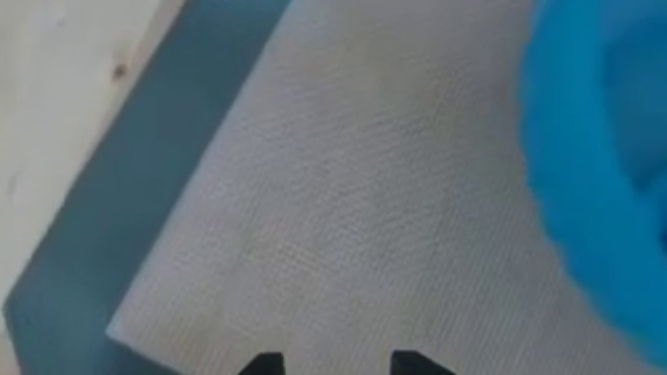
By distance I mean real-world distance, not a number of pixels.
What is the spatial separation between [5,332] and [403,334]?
0.341 ft

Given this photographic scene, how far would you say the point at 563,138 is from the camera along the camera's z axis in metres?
0.139

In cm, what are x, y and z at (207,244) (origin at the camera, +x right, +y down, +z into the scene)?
(-3.4, 1.5, 17.7)

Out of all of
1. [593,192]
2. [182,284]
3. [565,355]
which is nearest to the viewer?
[593,192]

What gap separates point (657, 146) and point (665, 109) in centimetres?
1.3

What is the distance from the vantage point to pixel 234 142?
7.32 inches

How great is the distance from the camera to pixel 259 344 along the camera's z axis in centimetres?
17.3

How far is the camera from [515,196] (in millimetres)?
202

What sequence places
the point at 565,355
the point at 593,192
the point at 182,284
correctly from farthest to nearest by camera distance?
the point at 565,355, the point at 182,284, the point at 593,192

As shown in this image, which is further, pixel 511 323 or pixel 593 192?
pixel 511 323

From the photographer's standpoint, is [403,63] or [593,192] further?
[403,63]

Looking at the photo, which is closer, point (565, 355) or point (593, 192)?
point (593, 192)

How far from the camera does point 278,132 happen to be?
0.190m

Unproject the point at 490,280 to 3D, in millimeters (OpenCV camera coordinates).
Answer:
(44, 26, 193)

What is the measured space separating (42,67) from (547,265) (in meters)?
0.151

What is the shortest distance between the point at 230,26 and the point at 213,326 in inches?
3.33

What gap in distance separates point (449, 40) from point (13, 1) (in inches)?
4.90

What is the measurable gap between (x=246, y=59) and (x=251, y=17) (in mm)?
13

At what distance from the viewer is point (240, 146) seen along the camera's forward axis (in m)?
0.186

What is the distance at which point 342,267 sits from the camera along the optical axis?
0.604 feet

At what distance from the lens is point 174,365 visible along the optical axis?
6.57 inches

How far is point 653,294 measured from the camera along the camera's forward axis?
130 mm

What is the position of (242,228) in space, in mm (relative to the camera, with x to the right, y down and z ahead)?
(-25, 11, 180)
